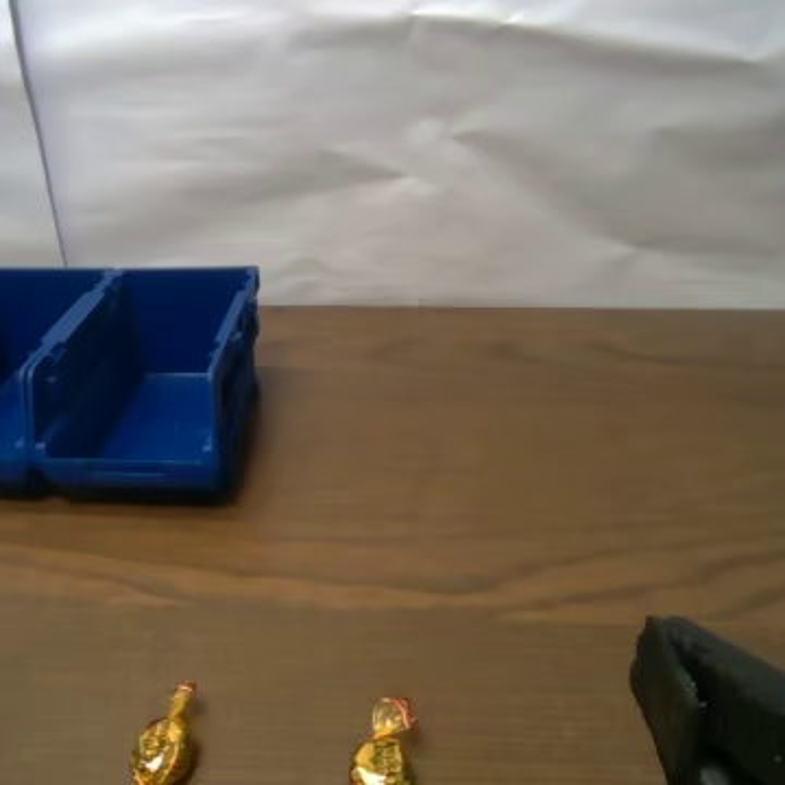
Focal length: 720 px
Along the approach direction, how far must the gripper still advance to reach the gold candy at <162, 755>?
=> The gold candy at <162, 755> is 9.0cm ahead.
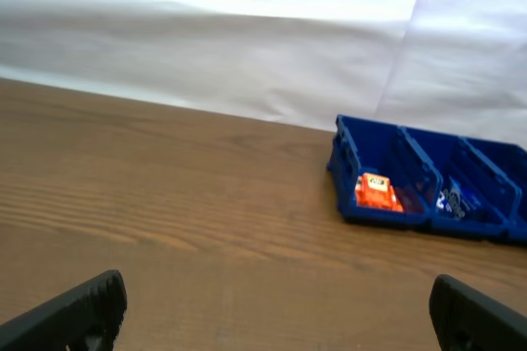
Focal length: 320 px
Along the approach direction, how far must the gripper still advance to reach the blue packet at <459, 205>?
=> The blue packet at <459, 205> is 28.9cm ahead.
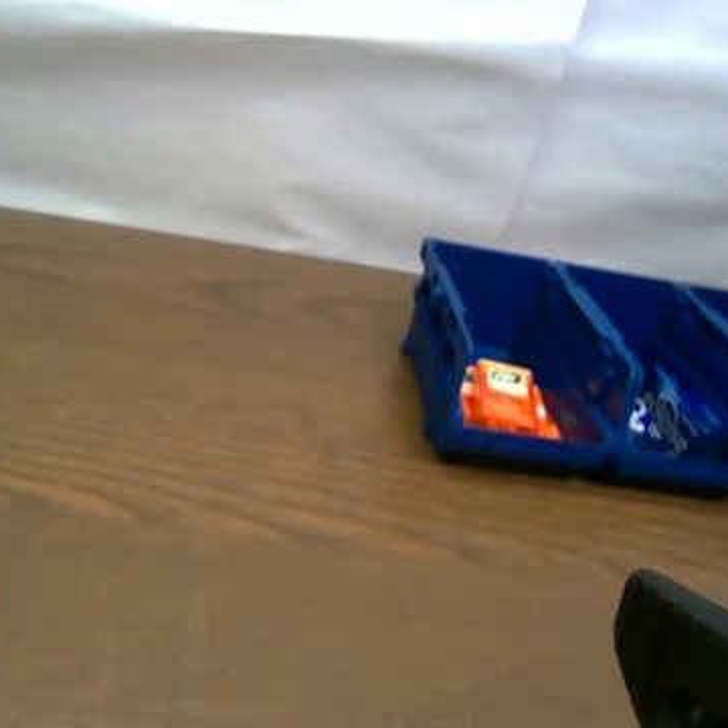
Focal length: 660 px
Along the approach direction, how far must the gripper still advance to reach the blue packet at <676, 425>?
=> The blue packet at <676, 425> is 28.8cm ahead.
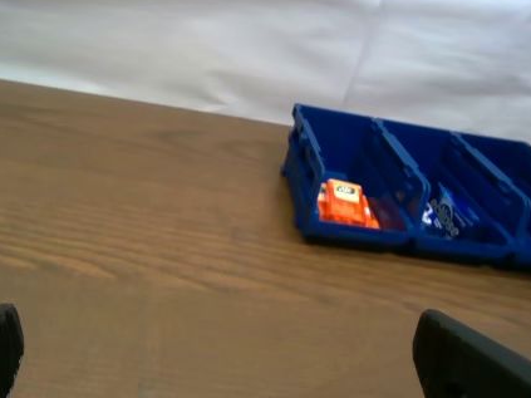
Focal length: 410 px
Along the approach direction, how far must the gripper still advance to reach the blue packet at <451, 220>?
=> The blue packet at <451, 220> is 28.9cm ahead.
